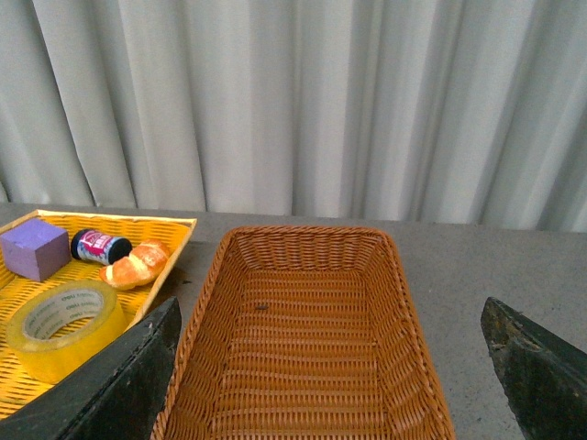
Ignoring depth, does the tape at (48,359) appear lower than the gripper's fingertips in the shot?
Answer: yes
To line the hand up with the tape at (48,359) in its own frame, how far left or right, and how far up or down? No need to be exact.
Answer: 26 centimetres to the left / 23 centimetres down
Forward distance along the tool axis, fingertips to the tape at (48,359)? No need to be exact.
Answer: 17 centimetres
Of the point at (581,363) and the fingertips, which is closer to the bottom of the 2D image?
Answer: the point at (581,363)
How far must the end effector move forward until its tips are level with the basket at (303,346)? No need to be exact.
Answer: 22 centimetres
